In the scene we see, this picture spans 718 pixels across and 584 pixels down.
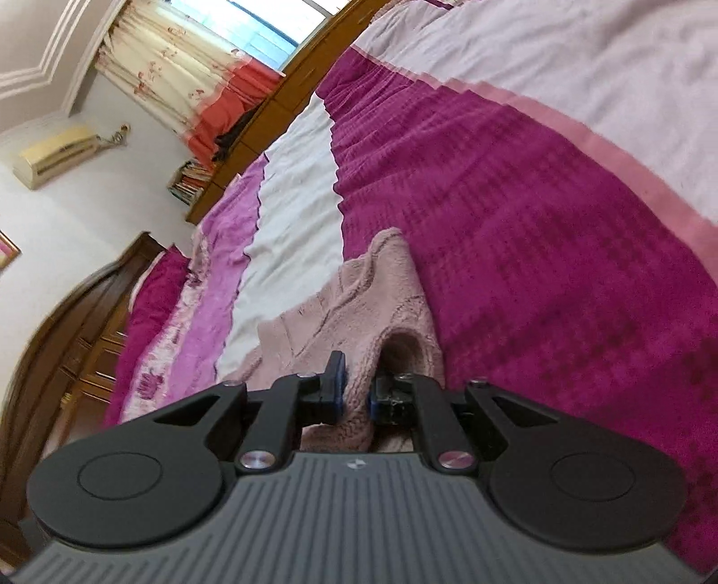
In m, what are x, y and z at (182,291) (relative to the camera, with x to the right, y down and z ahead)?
(-0.749, 0.051, 1.290)

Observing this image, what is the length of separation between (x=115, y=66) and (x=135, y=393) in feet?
9.19

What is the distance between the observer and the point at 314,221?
1.315ft

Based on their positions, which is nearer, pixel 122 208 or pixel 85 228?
pixel 85 228

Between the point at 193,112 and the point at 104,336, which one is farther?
the point at 193,112

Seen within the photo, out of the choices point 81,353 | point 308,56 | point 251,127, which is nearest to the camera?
point 81,353

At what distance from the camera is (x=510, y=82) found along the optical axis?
19.6 cm

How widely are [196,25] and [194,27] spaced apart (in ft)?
0.09

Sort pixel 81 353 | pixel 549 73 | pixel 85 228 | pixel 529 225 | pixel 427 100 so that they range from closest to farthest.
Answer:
pixel 529 225, pixel 549 73, pixel 427 100, pixel 81 353, pixel 85 228

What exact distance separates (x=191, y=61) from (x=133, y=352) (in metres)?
2.26

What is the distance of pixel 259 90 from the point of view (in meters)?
2.12

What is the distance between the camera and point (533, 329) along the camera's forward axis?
11.2cm

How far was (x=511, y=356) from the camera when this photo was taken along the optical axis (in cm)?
11.5

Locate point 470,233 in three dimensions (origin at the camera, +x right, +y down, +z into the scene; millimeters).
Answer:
(60, -25, 171)

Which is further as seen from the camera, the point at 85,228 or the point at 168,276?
the point at 85,228

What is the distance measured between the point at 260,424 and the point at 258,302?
0.38 meters

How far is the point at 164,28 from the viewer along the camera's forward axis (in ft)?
5.81

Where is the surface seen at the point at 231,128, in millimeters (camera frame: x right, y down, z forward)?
(-937, -1114, 2176)

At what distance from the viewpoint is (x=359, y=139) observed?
479 mm

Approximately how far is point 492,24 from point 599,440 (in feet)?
1.42

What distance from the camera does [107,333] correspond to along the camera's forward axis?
1292 millimetres

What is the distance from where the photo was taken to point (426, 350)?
0.13 meters

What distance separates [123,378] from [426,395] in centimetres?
117.4
